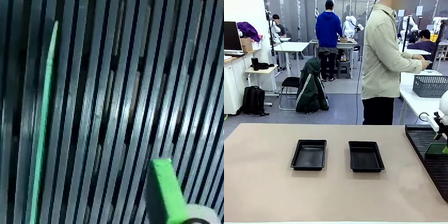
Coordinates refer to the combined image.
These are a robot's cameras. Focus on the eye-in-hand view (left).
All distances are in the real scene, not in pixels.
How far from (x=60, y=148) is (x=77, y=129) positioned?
1.4 cm

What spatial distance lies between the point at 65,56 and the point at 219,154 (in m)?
0.126

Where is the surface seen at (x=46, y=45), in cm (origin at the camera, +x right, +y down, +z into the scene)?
(-3.2, -3.2, 18.1)

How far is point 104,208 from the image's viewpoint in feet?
0.770

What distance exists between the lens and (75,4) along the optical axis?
0.182 m

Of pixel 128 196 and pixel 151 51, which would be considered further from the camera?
pixel 128 196

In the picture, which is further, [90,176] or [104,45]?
[90,176]

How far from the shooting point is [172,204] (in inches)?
4.58

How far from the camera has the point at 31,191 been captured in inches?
8.37

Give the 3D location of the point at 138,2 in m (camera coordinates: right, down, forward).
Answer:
(0.014, -0.056, 0.191)

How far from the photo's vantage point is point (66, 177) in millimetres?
220

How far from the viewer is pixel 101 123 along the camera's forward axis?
0.213 meters

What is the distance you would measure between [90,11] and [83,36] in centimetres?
1.4

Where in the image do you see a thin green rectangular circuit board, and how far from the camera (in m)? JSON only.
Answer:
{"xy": [42, 142], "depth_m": 0.198}

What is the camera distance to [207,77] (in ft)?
0.726

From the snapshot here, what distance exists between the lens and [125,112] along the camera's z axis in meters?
0.211

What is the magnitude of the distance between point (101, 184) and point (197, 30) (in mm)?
106
